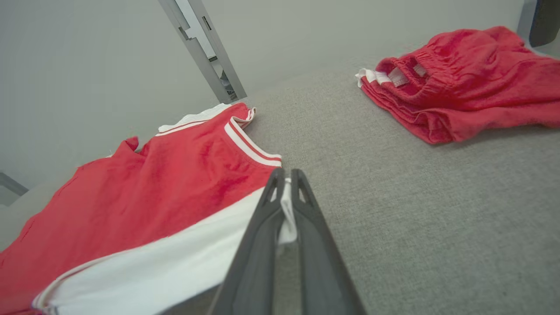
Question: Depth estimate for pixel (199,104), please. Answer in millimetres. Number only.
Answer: 720

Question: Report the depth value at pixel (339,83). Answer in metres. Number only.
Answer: 0.31

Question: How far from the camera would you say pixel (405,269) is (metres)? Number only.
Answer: 0.13

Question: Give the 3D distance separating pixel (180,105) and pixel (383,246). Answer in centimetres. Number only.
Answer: 74

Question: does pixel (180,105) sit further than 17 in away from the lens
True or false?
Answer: True

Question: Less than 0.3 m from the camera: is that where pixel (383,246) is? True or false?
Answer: True

